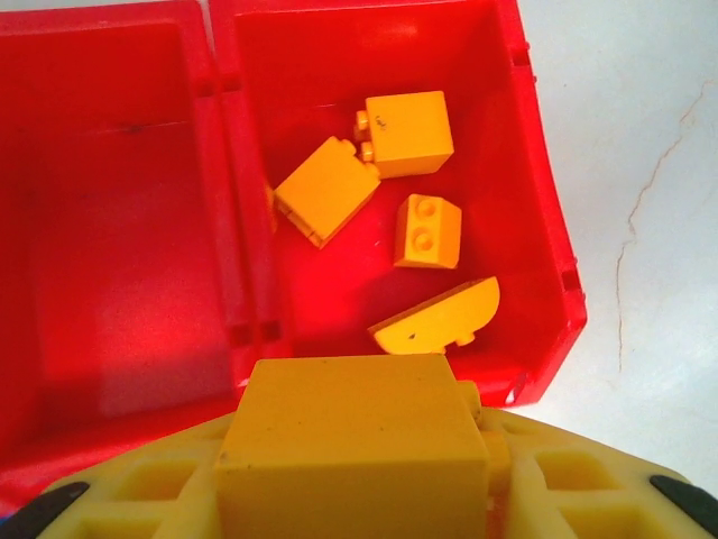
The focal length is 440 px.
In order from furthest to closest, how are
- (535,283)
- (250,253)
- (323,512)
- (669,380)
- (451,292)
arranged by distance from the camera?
1. (669,380)
2. (451,292)
3. (535,283)
4. (250,253)
5. (323,512)

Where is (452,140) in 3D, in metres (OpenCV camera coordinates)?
(0.045, -0.061, 0.211)

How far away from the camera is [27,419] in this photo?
19.3 cm

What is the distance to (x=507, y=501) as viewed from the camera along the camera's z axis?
69mm

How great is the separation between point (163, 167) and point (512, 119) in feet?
0.555

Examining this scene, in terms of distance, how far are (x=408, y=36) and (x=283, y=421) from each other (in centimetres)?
17.1

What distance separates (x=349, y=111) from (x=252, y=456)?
0.673 feet

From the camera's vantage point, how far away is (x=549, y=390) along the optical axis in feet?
0.792

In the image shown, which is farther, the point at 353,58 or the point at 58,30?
the point at 353,58

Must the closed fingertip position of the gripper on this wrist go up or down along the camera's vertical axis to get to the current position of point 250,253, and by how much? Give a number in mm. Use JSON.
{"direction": "up", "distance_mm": 40}

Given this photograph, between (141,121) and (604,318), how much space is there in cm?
27.0

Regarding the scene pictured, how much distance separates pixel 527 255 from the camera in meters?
0.181

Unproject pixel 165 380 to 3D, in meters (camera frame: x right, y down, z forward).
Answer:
(-0.095, 0.054, 0.215)

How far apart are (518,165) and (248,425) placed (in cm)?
15.0

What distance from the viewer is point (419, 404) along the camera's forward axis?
0.074m

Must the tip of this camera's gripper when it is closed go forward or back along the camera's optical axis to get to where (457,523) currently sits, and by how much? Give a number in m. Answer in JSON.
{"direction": "back", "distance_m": 0.028}

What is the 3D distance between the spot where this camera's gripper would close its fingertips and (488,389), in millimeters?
115

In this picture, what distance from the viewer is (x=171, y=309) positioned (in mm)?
219

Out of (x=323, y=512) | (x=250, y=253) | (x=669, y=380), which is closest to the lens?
(x=323, y=512)

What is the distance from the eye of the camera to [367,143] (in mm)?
210

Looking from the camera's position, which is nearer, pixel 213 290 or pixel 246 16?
pixel 246 16

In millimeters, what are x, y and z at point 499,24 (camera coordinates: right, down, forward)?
(55, -96, 172)

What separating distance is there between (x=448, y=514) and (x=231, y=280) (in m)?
0.106

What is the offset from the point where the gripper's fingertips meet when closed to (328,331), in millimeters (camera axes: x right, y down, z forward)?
(-18, -3, 133)

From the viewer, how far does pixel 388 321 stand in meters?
0.209

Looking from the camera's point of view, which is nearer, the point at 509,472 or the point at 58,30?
the point at 509,472

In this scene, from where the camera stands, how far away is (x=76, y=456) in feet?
0.559
